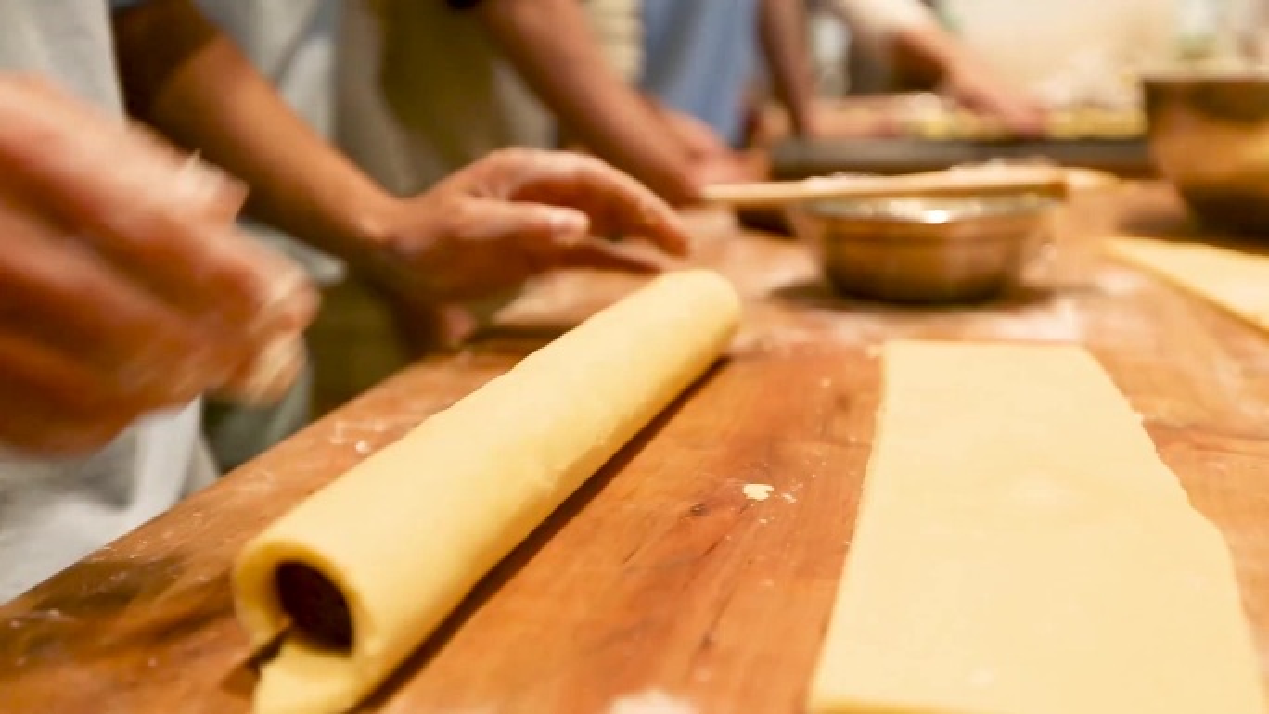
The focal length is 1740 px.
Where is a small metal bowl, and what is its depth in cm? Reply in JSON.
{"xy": [924, 243], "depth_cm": 108.7}
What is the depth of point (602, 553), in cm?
77.6
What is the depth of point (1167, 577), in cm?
72.6
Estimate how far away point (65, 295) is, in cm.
66.9
